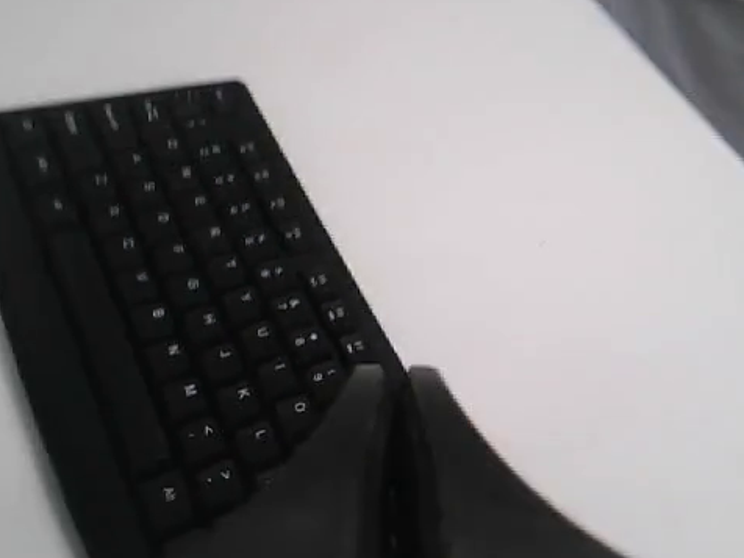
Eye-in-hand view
1. From this vantage point, how far off is the keyboard near x=189, y=321? (in centimetres) Number only.
33.0
2. State whether the keyboard near x=189, y=321 appears left or right of the gripper.
left
